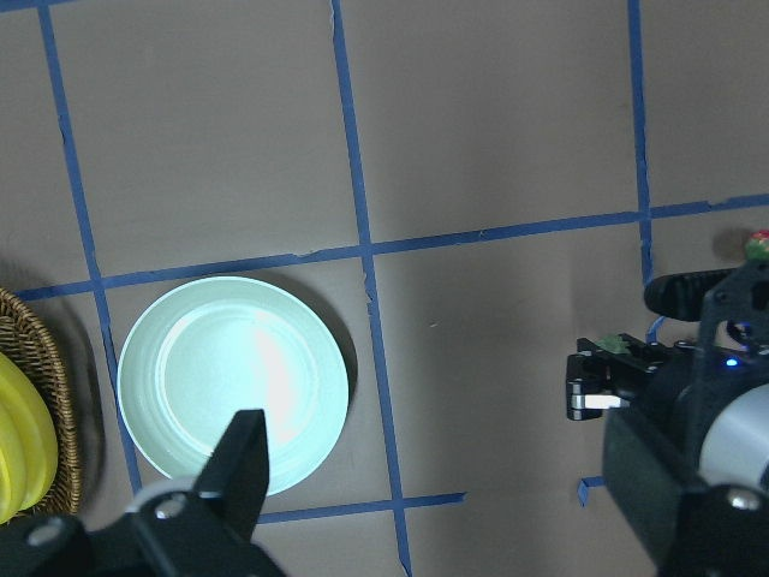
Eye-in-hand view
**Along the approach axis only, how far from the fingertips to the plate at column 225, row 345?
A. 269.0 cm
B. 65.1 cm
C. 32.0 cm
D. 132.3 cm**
C

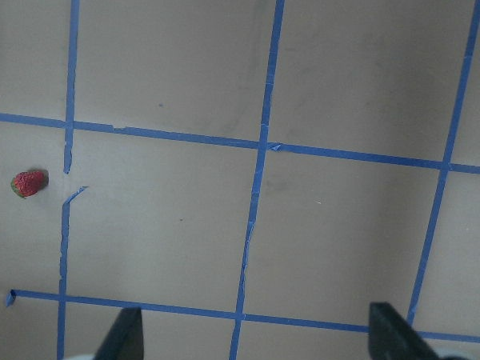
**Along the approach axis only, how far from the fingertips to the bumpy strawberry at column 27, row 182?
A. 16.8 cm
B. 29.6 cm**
B

